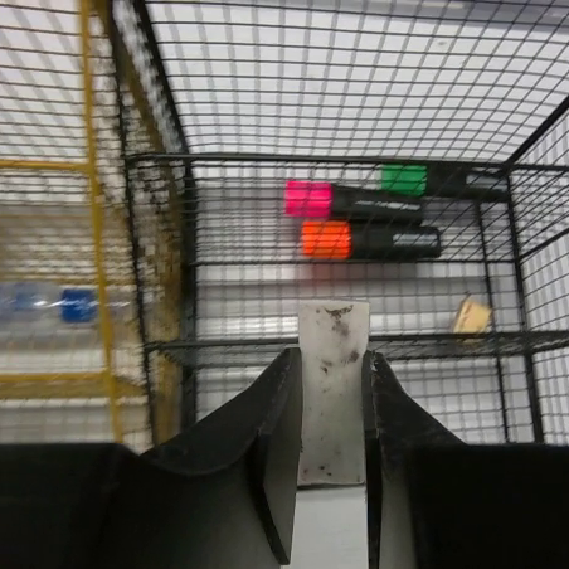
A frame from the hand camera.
Prompt: Along the viewing direction, how far away is the orange-capped highlighter at (329, 239)? Answer in a sentence.
Response: It's 35.2 cm away.

Prompt: Not the length, the width: how wide is the orange-capped highlighter at (329, 239)? Answer in a sentence.
Response: I'd estimate 2.5 cm.

Prompt: I need the length of the orange-capped highlighter at (329, 239). Tell me briefly.
Response: 10.2 cm end to end.

